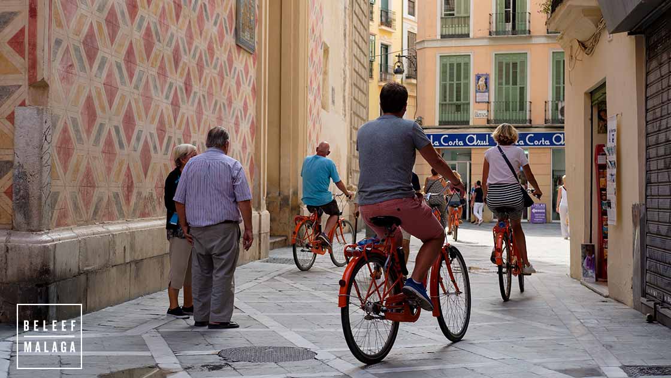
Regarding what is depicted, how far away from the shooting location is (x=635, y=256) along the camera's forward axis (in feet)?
28.9

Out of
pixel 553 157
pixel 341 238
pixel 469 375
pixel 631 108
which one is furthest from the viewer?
pixel 553 157

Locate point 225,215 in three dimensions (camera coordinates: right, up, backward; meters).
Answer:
(-0.94, -0.23, -7.74)

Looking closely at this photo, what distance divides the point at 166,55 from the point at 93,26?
2.02m

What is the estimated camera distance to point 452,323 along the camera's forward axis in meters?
7.01

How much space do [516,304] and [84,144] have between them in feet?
15.3

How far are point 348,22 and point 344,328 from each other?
2138 cm

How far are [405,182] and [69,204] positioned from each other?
335 cm

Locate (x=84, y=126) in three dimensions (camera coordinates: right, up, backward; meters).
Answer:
(-2.31, 0.58, -8.34)

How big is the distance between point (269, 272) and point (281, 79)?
6.97 meters

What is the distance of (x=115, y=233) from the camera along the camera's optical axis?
8.86 meters

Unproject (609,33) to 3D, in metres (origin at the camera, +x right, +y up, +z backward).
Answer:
(2.72, 1.55, -8.97)

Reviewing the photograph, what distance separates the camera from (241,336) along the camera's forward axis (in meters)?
7.23

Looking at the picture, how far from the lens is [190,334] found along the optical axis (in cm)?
726

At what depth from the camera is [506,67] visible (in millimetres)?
40031

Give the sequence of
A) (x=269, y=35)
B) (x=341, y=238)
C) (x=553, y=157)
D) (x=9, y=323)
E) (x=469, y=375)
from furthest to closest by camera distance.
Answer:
(x=553, y=157), (x=269, y=35), (x=341, y=238), (x=9, y=323), (x=469, y=375)

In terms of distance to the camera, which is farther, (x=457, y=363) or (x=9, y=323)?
(x=9, y=323)

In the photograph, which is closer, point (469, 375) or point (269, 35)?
point (469, 375)

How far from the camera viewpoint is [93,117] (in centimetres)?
854

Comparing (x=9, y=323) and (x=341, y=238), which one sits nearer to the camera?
(x=9, y=323)

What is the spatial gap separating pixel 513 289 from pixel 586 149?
229 cm

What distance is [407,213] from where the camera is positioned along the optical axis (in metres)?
6.24

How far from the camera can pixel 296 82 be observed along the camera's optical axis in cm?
1867
